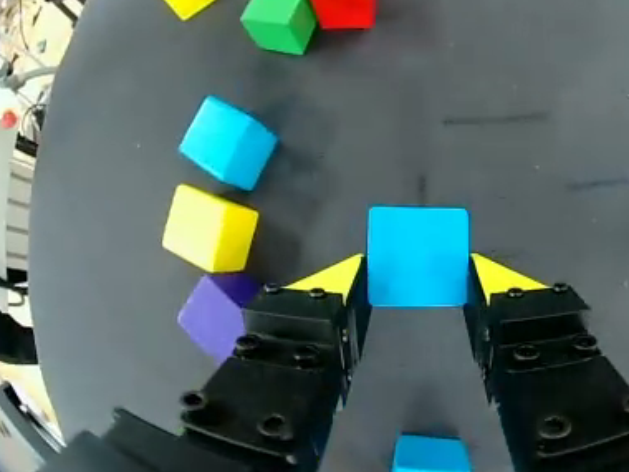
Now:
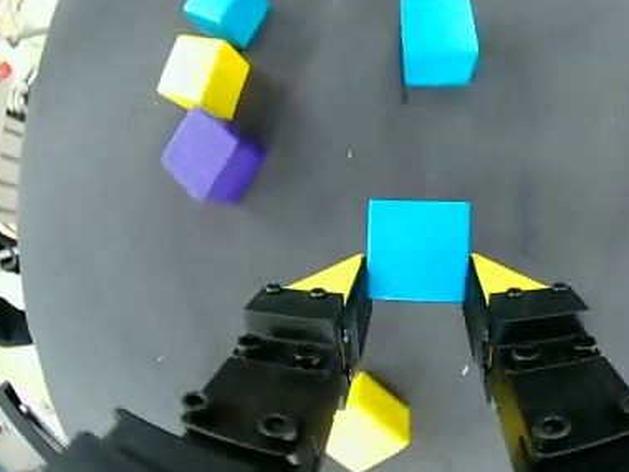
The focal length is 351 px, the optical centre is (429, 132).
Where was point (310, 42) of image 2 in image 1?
[325, 192]
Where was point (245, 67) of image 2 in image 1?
[256, 216]
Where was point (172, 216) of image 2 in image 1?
[194, 348]
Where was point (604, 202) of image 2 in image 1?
[621, 353]
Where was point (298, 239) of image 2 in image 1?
hidden
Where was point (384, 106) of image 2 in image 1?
hidden
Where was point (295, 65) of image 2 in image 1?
[310, 218]
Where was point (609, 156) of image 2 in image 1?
out of view
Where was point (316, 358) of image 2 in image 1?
on the gripper
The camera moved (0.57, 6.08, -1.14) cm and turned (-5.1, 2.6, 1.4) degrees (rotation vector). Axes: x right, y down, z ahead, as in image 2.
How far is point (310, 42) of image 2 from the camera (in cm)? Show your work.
In image 1: (325, 192)
Lens distortion: too large to triangulate
Depth by eye ≈ 16.6 cm
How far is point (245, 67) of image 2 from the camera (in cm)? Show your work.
In image 1: (256, 216)
Lens distortion: too large to triangulate
Depth by eye ≈ 15.6 cm
